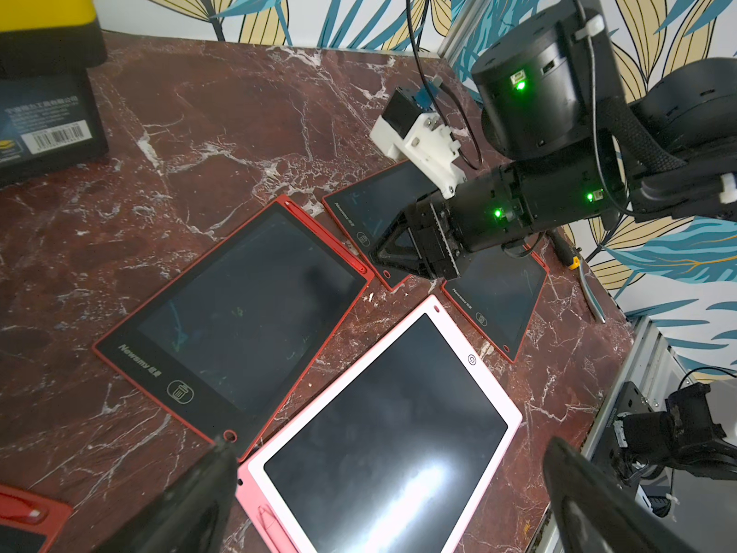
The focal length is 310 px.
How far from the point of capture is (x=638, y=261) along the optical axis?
0.609 metres

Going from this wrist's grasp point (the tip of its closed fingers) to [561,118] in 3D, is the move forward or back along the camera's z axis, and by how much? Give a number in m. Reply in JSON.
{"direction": "forward", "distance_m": 0.077}

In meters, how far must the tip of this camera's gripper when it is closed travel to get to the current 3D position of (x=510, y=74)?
0.184

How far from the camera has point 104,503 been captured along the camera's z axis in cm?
22.3

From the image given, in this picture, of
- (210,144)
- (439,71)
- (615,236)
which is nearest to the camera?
(210,144)

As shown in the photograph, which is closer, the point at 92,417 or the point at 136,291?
the point at 92,417

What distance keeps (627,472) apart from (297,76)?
721 mm

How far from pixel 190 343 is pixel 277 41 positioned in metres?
0.474

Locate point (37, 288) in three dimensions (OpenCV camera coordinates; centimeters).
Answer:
(-25.3, 0.9, 25.6)

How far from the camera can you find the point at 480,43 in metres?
0.702

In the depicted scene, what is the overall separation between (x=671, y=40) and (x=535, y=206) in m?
0.555

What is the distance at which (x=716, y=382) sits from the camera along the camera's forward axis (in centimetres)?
33.5

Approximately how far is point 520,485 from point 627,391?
0.291 metres

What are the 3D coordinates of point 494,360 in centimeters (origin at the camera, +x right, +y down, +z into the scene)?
(17.4, 10.7, 41.3)

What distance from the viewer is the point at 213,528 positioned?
0.281 ft

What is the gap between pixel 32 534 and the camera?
205mm

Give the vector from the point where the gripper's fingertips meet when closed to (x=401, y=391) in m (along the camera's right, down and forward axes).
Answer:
(0.030, 0.067, 0.242)

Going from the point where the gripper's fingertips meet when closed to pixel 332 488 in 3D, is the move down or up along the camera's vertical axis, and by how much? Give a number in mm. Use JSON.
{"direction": "down", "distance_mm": 123}

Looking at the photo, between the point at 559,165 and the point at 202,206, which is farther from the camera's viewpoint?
the point at 202,206

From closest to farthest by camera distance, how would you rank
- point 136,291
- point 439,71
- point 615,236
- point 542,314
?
point 136,291
point 542,314
point 615,236
point 439,71

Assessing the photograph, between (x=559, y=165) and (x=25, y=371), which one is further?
(x=25, y=371)

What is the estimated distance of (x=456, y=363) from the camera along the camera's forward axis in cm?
37.9

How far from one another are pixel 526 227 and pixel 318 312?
0.711 feet

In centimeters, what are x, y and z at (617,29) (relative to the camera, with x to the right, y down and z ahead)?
(44.2, -41.0, 51.6)

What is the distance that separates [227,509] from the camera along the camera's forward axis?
9.2 cm

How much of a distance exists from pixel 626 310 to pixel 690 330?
0.357ft

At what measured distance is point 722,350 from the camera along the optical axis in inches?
21.83
